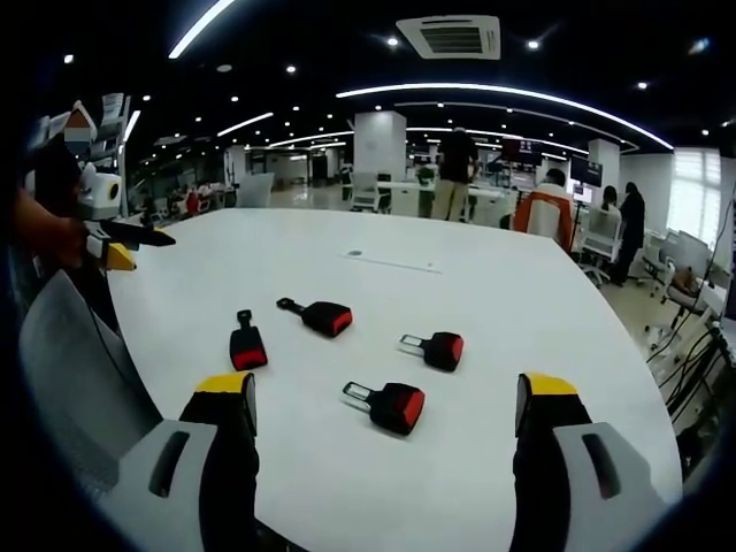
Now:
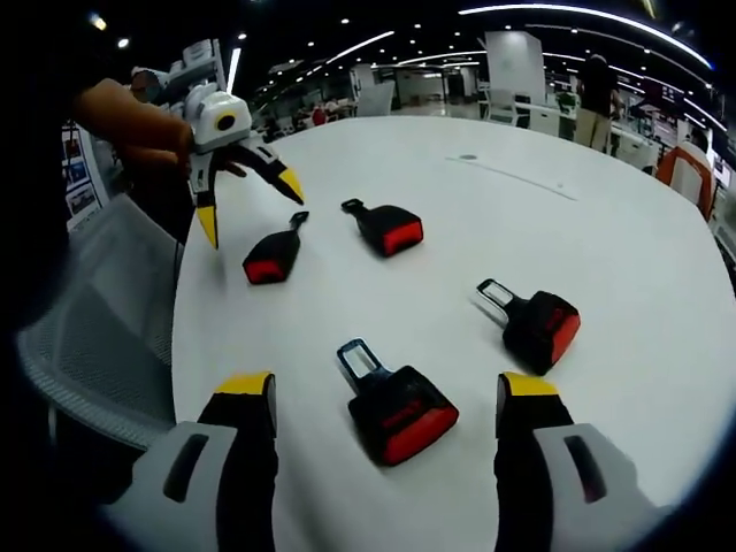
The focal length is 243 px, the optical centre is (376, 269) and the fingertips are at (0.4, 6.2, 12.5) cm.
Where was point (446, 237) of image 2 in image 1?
[365, 317]
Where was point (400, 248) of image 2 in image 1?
[340, 329]
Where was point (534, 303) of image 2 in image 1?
[434, 339]
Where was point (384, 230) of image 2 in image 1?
[329, 318]
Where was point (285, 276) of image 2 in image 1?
[266, 360]
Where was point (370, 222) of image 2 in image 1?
[310, 314]
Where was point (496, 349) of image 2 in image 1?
[424, 367]
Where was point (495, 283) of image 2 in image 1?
[409, 336]
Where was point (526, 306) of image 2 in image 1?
[431, 341]
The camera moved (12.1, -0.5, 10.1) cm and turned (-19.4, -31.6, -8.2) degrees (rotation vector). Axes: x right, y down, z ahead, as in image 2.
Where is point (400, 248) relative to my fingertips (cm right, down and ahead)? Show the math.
Same point in image 1: (340, 329)
Lens distortion: small
Corrected for the turn = (340, 329) rotated by (19.4, 31.6, 8.2) degrees = (477, 249)
Shift in x = 477 - 400 = 77 px
Pixels from centre = 477 - 376 = 101 px
Depth = (focal length × move right - pixels from centre × move ahead) / shift = (243 × 12.1 - 101 × 10.1) / 77 = (2940.3 - 1020.1) / 77 = 1920.2 / 77 = 24.9 cm
Right of the camera = (x - centre x) × depth / focal length = (400 - 376) × 24.9 / 243 = 2.5 cm
Down from the camera = (y - centre y) × depth / focal length = (248 - 269) × 24.9 / 243 = -2.2 cm
From the fingertips = (right, down, depth) - fingertips = (2.5, -2.2, 24.9) - (0.4, 6.2, 12.5) = (2.1, -8.4, 12.4) cm
Between the fingers? no
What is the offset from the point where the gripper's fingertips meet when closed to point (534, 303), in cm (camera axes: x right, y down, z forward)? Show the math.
Same point in image 1: (434, 339)
Lens distortion: too large to triangulate
Depth ≈ 14.6 cm
Right of the camera ≈ 11.3 cm
Down from the camera ≈ 2.4 cm
From the fingertips = (right, down, depth) - fingertips = (11.3, 2.4, 14.6) - (0.4, 6.2, 12.5) = (10.9, -3.8, 2.1) cm
Between the fingers? no
